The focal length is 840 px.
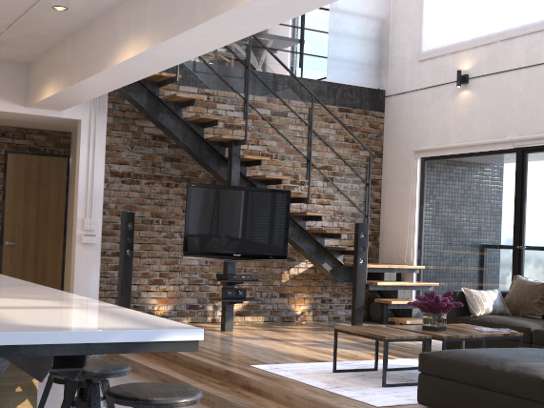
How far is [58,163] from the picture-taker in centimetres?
1052

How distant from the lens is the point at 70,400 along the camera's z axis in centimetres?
351

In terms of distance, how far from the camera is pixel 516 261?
8.81 m

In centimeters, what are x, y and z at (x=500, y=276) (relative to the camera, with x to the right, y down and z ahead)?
(244, 78, 902)

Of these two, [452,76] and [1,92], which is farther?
[452,76]

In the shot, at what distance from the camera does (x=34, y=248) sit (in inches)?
408

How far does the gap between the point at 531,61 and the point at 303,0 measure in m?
5.06

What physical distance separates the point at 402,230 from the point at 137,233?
330cm

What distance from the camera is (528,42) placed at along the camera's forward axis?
8.80 m

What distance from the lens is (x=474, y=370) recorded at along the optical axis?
4.67 meters

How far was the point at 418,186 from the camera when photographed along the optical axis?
10221mm

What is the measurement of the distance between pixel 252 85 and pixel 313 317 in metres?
3.09

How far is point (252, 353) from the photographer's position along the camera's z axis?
23.8 ft

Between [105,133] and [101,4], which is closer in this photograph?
[101,4]

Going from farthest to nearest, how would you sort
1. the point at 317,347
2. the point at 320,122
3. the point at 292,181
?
the point at 292,181 → the point at 320,122 → the point at 317,347

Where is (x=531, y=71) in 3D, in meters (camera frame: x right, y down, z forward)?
(2.66, -1.35, 8.73)

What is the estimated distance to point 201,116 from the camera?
28.2 ft

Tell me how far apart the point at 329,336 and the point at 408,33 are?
4078 mm

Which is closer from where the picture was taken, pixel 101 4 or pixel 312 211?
pixel 101 4

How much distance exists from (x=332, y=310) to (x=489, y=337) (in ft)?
14.0

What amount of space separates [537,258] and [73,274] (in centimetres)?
480

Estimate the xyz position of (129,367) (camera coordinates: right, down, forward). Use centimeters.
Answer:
(-61, 69, 357)

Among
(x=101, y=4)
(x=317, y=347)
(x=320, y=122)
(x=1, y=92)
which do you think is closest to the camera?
(x=101, y=4)
